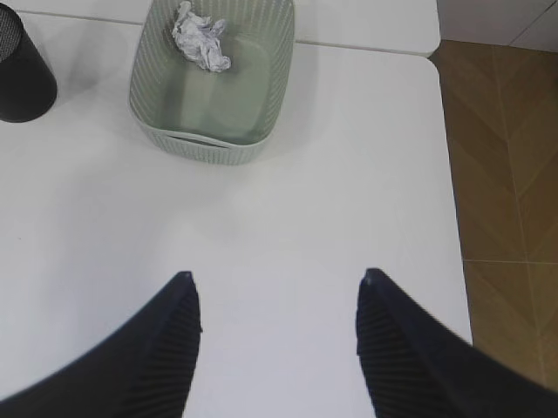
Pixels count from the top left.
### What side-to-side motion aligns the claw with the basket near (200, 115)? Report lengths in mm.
Around 84 mm left.

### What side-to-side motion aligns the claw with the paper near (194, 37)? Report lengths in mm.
Around 85 mm left.

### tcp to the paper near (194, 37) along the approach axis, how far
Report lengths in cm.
Looks like 41.8 cm.

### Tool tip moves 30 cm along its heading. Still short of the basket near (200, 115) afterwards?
Yes

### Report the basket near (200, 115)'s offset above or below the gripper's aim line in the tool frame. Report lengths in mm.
You'd move 57 mm down.

